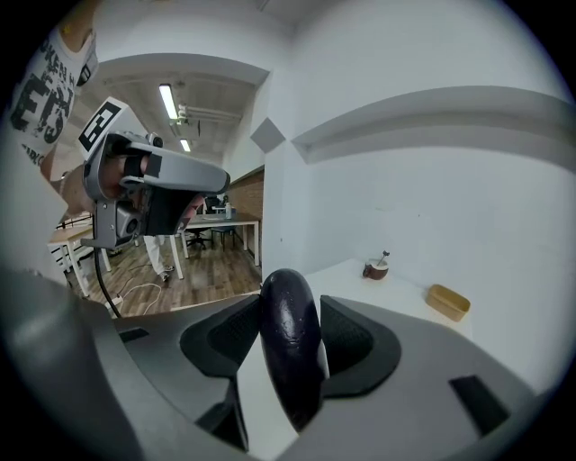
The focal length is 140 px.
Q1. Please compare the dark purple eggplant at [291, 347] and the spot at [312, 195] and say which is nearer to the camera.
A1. dark purple eggplant at [291, 347]

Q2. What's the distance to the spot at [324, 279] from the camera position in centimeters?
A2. 52

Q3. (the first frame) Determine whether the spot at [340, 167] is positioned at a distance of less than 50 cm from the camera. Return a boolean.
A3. false

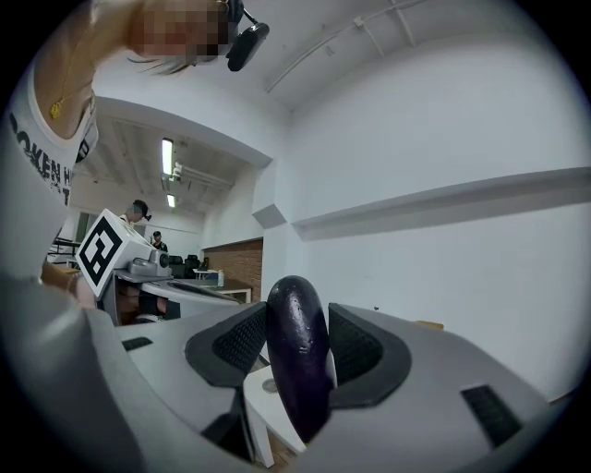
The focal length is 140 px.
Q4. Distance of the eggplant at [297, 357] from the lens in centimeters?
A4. 8

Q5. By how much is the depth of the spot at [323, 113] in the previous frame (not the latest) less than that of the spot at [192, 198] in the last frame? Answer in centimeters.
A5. 378

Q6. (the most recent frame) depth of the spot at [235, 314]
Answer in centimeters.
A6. 8

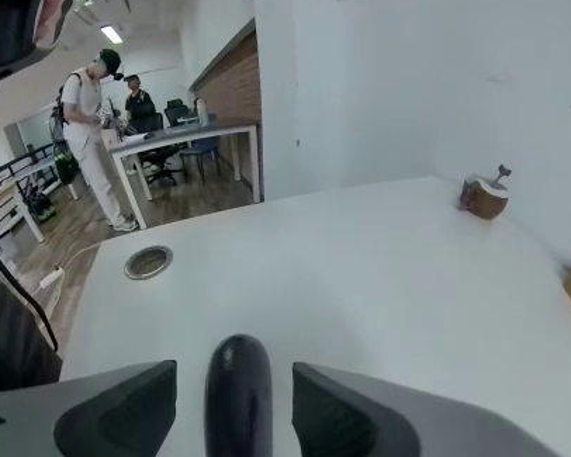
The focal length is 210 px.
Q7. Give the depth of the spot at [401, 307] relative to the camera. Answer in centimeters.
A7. 21

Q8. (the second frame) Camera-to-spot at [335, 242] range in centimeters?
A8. 110

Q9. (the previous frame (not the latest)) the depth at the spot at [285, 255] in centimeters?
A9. 124

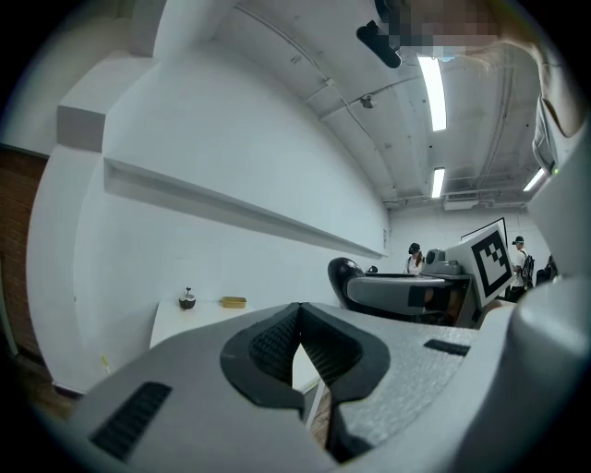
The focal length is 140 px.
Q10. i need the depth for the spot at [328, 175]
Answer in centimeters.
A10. 172

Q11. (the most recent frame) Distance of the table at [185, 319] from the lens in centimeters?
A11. 54

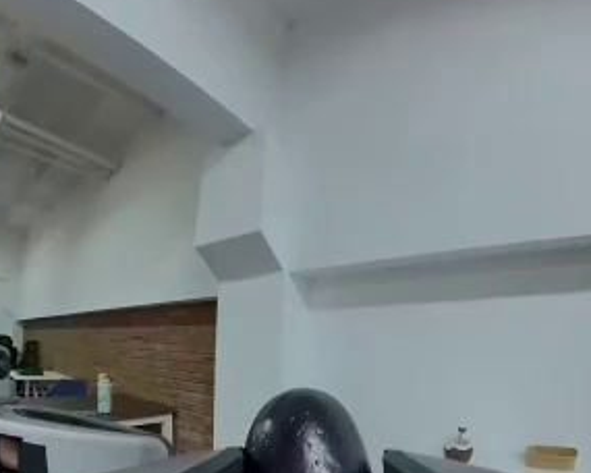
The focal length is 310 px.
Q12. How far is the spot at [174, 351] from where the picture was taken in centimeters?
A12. 199

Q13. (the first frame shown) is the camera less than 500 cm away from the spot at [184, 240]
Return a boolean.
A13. true

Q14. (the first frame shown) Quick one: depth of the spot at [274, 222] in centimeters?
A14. 114

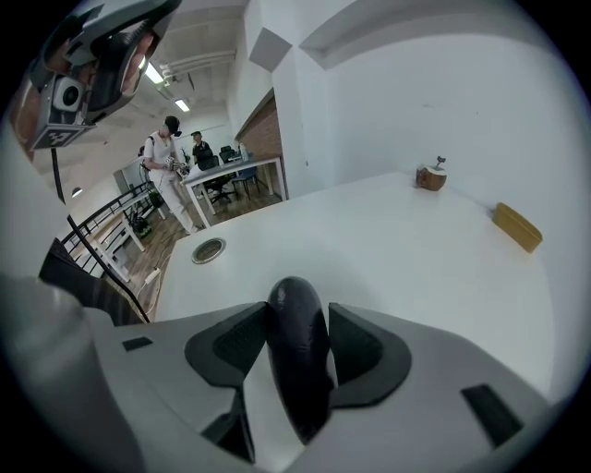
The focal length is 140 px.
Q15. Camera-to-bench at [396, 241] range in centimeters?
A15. 20

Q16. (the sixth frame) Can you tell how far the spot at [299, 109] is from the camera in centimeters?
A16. 67

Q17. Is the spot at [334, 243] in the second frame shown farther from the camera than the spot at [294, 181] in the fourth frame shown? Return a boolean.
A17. false

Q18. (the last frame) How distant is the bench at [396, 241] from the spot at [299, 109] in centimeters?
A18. 92

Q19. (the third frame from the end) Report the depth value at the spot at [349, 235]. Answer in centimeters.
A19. 203

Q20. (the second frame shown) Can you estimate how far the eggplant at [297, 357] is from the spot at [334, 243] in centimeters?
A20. 106

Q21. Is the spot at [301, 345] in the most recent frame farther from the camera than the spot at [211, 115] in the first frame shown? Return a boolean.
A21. false

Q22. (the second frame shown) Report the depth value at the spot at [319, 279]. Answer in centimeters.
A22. 115

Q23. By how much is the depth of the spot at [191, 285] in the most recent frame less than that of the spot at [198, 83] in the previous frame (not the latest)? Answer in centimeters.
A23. 115

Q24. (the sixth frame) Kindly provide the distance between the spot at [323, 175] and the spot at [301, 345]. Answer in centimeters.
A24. 100

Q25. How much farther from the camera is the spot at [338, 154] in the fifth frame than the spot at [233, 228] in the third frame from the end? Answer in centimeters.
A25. 42

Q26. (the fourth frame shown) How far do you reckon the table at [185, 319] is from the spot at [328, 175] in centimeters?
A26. 196

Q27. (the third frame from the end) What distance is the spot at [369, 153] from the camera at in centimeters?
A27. 229

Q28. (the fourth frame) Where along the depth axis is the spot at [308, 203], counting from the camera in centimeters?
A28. 141

